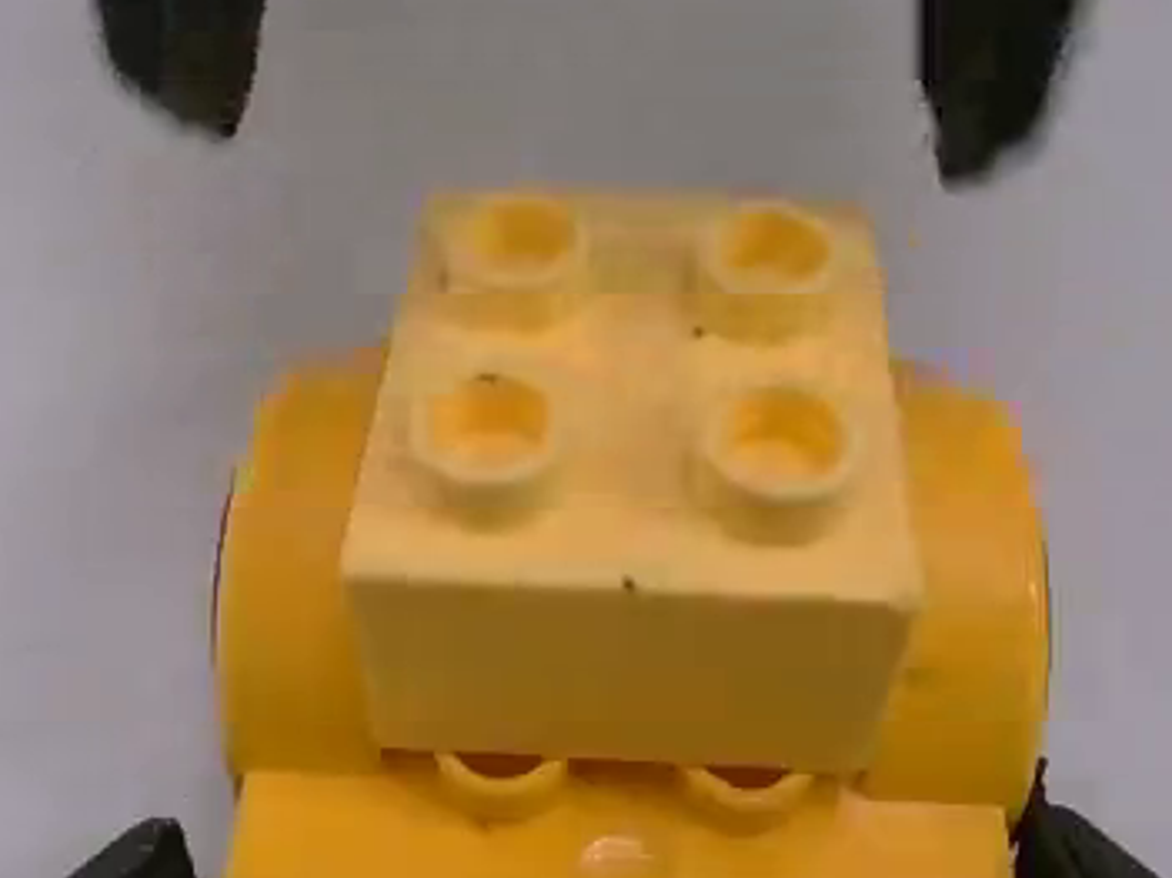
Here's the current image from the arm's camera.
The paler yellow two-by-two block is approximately 3.2 cm in width.
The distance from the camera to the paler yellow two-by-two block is 7.6 cm.
